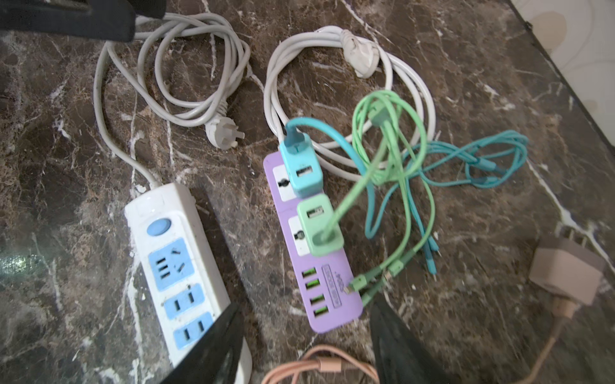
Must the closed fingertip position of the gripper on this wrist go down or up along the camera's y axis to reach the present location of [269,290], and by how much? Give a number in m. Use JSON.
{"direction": "down", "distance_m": 0.044}

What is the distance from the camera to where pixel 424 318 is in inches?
8.42

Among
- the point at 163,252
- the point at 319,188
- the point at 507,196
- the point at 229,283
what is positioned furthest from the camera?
the point at 507,196

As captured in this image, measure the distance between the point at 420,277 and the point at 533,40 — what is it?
1.107 feet

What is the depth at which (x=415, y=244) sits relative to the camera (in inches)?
9.01

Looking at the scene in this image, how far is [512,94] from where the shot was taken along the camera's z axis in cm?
26.9

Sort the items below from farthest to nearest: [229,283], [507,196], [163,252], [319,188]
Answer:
[507,196]
[229,283]
[163,252]
[319,188]

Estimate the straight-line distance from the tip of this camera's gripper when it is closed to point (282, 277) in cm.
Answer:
13.1

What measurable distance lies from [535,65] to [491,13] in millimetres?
88

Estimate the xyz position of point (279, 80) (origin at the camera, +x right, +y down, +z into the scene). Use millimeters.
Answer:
(-35, -127, 267)

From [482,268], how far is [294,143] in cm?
23.2

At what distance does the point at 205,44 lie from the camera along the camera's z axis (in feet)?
0.90

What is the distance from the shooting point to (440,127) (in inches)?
10.15

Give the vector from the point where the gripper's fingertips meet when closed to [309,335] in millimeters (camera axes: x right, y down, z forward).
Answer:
(3, 81, 114)

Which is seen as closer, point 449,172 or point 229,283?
point 229,283

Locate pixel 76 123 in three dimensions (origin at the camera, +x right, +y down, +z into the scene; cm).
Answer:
(-27.0, -7.2, 25.0)

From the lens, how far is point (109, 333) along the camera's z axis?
20.6 centimetres

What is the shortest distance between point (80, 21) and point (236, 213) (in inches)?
6.57

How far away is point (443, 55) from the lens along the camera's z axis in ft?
0.92

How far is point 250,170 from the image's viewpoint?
0.794ft

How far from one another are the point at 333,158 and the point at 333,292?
12.5 cm

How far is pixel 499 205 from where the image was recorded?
0.24 meters

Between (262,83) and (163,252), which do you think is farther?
(262,83)

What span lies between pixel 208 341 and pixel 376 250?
0.626ft

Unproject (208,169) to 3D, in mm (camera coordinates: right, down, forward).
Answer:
(-111, -22, 241)

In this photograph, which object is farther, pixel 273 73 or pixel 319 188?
pixel 273 73

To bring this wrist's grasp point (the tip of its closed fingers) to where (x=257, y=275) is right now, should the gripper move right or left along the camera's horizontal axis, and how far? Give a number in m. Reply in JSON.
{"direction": "left", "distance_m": 0.050}
